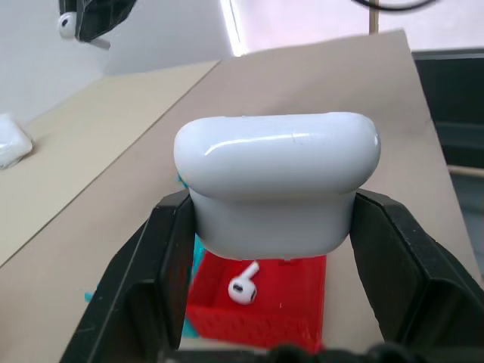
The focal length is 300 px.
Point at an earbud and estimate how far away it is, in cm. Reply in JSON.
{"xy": [243, 290], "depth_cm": 19.1}
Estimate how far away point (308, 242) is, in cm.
9.2
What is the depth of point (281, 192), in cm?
7.7
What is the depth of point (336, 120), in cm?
7.4
